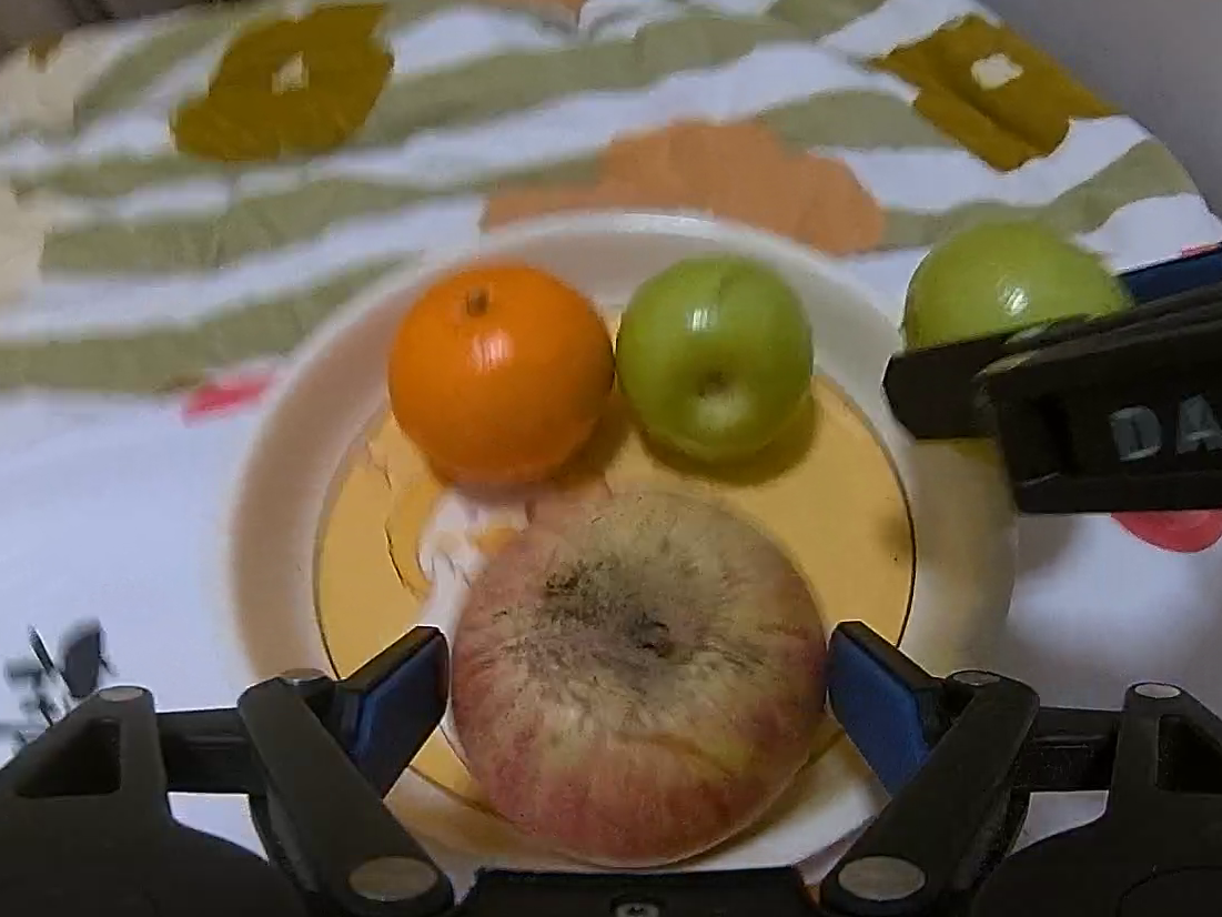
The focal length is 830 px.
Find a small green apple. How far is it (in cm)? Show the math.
Position in the image: (716, 358)
Endpoints: (616, 363), (814, 363)
Apparent span = 814 - 616 = 198 px
Physical span ≈ 5.2 cm
Depth = focal length × physical span / apparent span = 830 × 5.2 / 198 = 21.8 cm
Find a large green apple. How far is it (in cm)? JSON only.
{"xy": [1005, 288], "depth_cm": 15.0}
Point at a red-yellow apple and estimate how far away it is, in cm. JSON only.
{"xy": [640, 678], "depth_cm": 11.9}
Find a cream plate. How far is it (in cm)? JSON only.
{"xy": [272, 449], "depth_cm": 21.4}
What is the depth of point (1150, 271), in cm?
16.0
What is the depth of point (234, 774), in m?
0.09
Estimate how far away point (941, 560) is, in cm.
19.9
